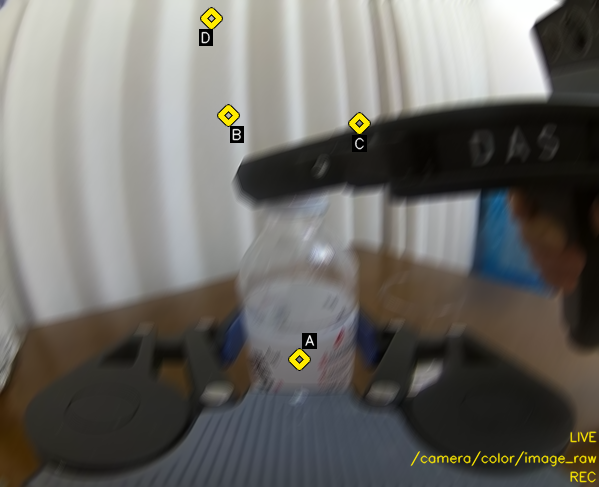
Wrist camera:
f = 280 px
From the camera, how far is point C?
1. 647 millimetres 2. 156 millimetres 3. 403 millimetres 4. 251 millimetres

1. 647 millimetres

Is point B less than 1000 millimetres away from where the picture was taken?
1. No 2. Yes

2. Yes

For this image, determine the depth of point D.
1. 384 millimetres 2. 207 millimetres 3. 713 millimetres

1. 384 millimetres

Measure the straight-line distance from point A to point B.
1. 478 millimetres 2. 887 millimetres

1. 478 millimetres

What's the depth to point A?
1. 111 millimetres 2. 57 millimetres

1. 111 millimetres

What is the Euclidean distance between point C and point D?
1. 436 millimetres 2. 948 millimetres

1. 436 millimetres

